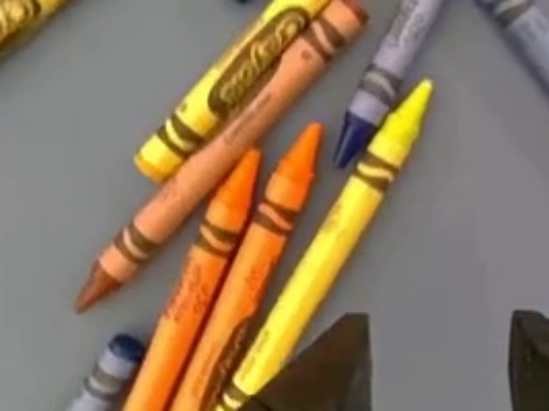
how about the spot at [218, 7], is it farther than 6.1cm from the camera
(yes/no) yes
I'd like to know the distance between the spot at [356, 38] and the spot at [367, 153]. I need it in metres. 0.026
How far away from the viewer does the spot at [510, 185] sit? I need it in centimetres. 14.5
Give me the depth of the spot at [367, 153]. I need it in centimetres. 14.6
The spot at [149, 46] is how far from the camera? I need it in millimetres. 154
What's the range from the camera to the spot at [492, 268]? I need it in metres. 0.147
